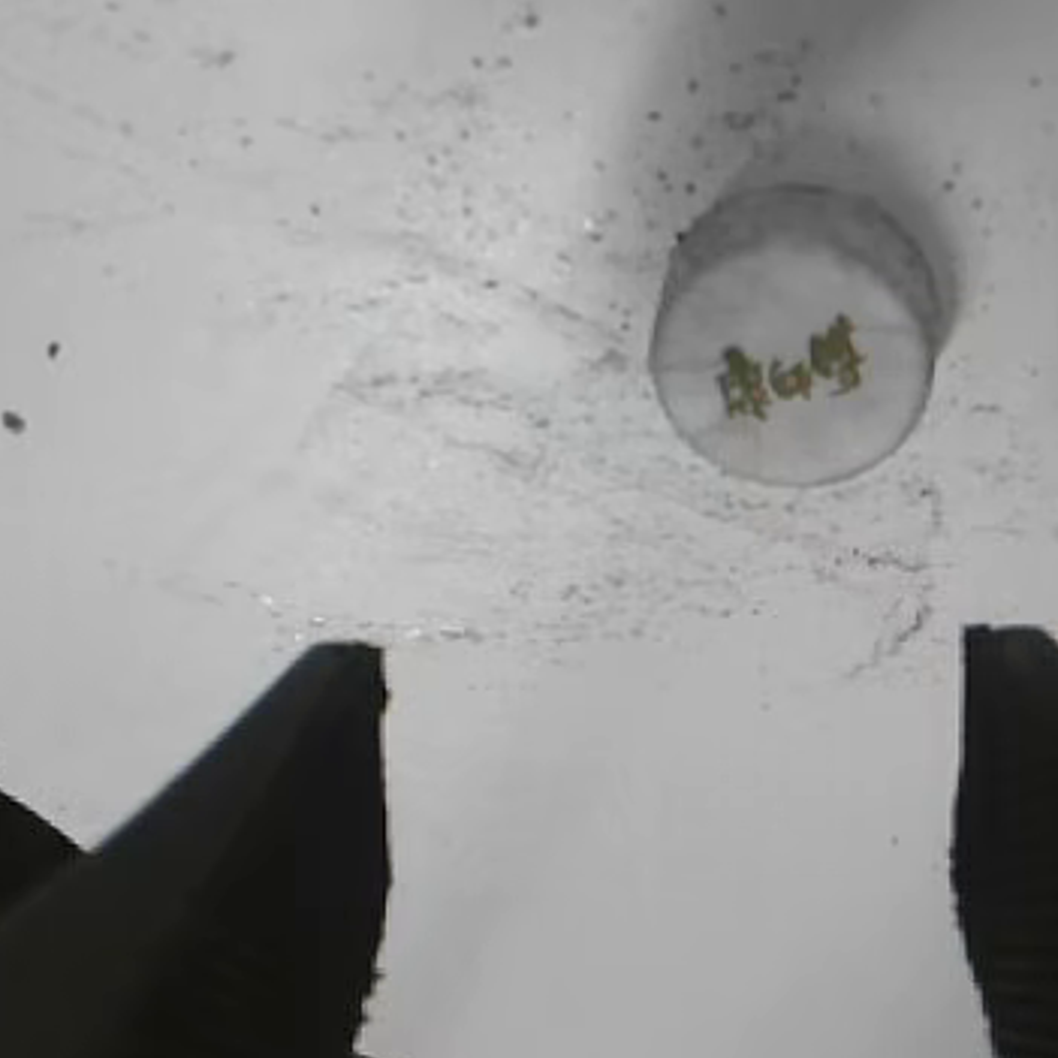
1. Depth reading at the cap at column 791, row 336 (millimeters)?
145 mm
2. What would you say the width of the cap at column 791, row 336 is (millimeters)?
28 mm
